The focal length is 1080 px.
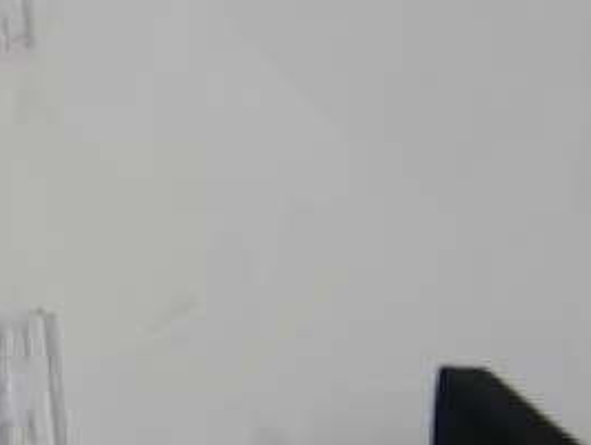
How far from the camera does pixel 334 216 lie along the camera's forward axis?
0.33 metres

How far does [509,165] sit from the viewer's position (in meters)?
0.34

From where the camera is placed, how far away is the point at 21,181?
1.046 ft

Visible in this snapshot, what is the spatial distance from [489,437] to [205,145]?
23.6 centimetres

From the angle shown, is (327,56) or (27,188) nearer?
(27,188)

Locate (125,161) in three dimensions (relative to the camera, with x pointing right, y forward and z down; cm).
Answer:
(-5.1, 32.5, -1.9)

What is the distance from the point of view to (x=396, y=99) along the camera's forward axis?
1.119 ft

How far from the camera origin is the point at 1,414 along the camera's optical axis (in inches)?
11.58

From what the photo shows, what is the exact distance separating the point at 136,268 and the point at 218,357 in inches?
1.40

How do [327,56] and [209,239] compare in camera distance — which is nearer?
[209,239]

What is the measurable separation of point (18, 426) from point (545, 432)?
0.715ft

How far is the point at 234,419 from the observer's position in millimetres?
301

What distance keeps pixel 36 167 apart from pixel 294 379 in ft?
0.33

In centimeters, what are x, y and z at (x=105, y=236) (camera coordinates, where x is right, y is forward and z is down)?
(-5.6, 31.6, 0.4)

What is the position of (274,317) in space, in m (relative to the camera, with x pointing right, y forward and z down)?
(-0.006, 0.313, 0.027)

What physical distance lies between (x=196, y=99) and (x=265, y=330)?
0.08 meters

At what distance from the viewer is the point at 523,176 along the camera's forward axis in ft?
1.10

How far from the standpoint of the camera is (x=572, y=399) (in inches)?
12.37

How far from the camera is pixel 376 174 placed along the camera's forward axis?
13.07 inches

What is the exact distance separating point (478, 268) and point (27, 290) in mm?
132
